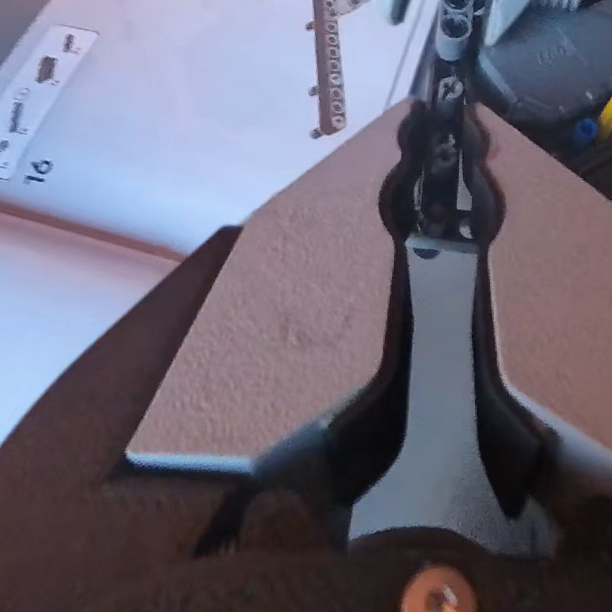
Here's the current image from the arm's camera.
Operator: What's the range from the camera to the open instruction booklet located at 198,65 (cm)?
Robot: 20.0 cm.
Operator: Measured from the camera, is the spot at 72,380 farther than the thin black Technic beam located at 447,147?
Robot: No.
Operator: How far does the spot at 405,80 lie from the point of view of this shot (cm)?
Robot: 18.1 cm.
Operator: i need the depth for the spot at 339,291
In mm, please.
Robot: 87 mm.
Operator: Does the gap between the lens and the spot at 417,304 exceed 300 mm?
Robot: No.
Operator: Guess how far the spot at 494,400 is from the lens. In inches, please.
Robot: 2.9 in.
